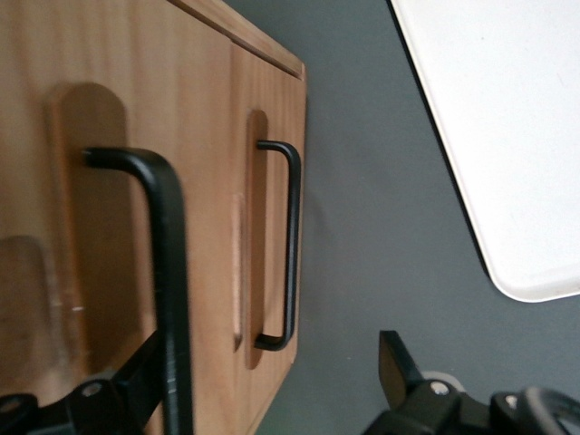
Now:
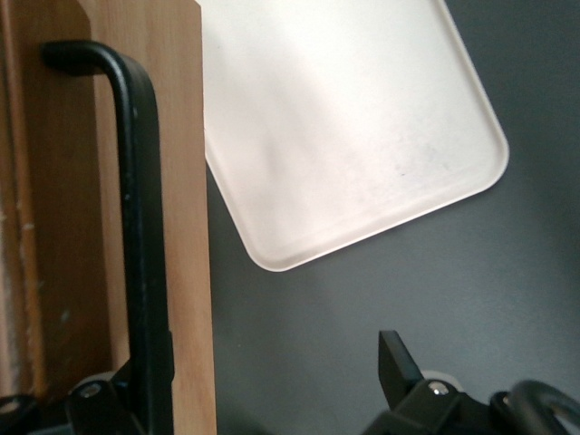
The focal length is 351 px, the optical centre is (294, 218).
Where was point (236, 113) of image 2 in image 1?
[494, 115]
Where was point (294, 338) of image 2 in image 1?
[523, 368]
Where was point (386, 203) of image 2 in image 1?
out of view
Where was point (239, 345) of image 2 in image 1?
[452, 368]
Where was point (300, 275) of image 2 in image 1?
[545, 304]
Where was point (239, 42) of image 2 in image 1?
[512, 27]
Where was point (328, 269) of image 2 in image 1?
out of view
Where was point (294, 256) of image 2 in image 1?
[542, 282]
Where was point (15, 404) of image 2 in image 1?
on the gripper
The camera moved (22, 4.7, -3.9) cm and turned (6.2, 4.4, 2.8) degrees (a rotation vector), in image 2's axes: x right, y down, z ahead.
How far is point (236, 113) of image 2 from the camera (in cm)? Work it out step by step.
Match in image 1: (494, 115)
Lens distortion: small
Without the rotation = (494, 115) rotated by (-6.2, -4.4, -2.8) degrees = (451, 150)
Shift in x = 451 − 236 = 215 px
Pixels from centre = 451 − 294 = 157 px
Depth = (focal length × move right − pixels from centre × move ahead) / shift = (351 × 22 − 157 × (-3.9)) / 215 = (7722 − (-612.3)) / 215 = 8334.3 / 215 = 38.8 cm
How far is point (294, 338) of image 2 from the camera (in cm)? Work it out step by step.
Match in image 1: (523, 368)
Lens distortion: small
Without the rotation = (523, 368) rotated by (-6.2, -4.4, -2.8) degrees = (505, 396)
Shift in x = 505 − 294 = 211 px
Pixels from centre = 505 − 294 = 211 px
Depth = (focal length × move right − pixels from centre × move ahead) / shift = (351 × 22 − 211 × (-3.9)) / 211 = (7722 − (-822.9)) / 211 = 8544.9 / 211 = 40.5 cm
